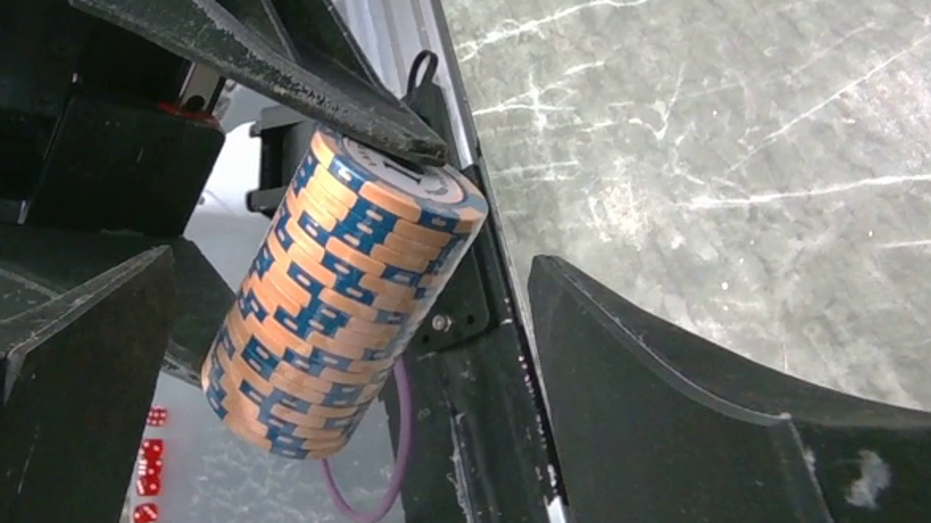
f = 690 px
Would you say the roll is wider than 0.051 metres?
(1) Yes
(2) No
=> (2) No
